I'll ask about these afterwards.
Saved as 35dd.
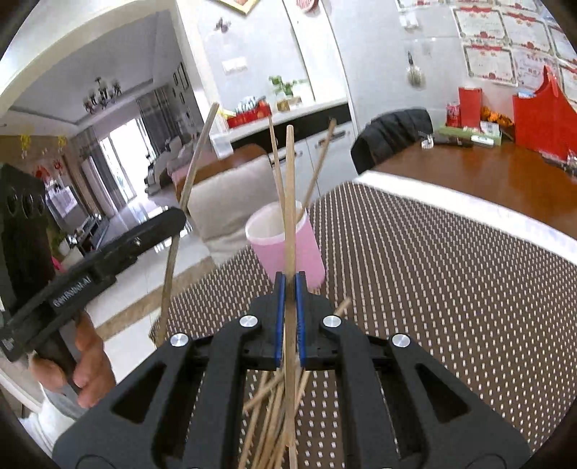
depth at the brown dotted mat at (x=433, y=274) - 25 centimetres
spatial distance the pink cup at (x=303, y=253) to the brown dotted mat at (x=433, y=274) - 18 centimetres
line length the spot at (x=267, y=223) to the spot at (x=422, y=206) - 30 centimetres
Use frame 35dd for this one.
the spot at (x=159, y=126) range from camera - 444 centimetres
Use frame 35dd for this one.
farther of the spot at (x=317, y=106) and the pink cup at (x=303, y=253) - the spot at (x=317, y=106)
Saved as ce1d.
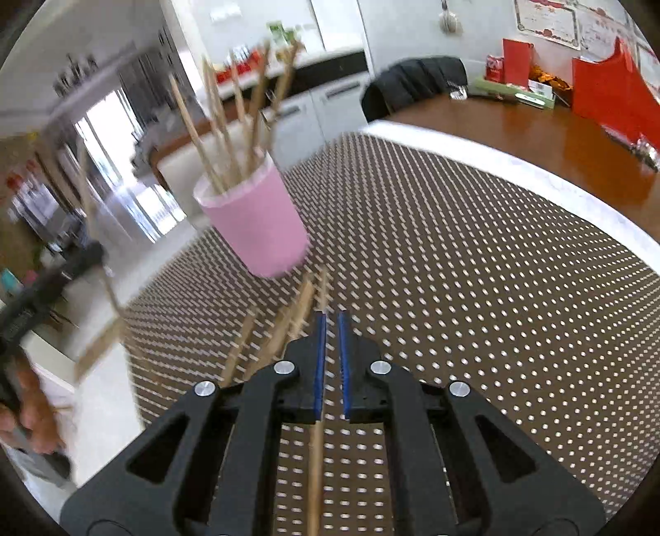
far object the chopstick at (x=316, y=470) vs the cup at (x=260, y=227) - the cup
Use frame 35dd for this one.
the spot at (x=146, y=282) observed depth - 182 centimetres
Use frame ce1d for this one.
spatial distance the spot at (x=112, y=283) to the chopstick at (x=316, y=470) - 271 centimetres
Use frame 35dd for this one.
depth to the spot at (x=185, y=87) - 316 centimetres
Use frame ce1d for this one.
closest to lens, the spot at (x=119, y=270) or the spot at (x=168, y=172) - the spot at (x=168, y=172)
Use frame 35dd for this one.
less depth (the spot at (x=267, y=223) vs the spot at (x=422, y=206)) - the spot at (x=267, y=223)
